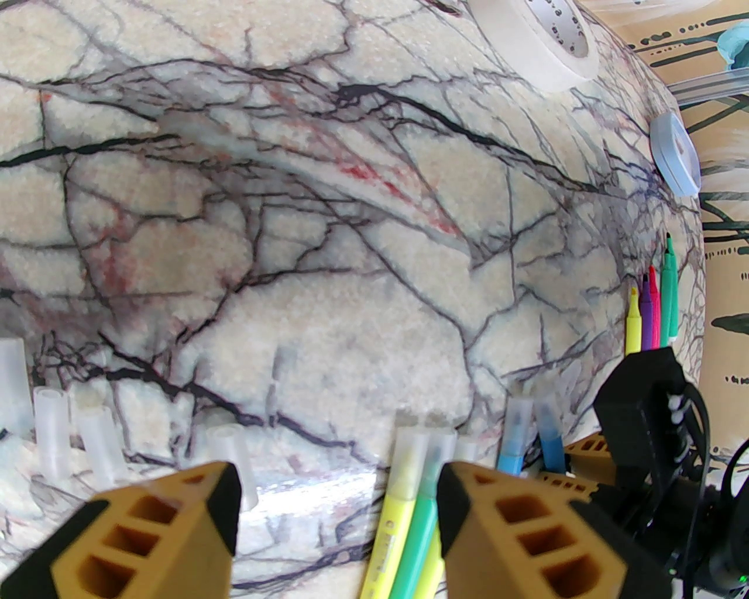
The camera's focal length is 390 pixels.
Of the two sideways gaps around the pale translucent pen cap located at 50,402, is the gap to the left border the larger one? no
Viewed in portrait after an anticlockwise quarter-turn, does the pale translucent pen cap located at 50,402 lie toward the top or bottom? bottom
